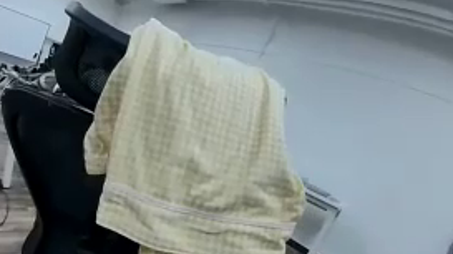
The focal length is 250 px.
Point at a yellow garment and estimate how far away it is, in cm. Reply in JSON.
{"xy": [191, 151], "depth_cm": 19.4}
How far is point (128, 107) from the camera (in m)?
0.192
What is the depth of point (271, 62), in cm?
307.1
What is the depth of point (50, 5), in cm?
427.1
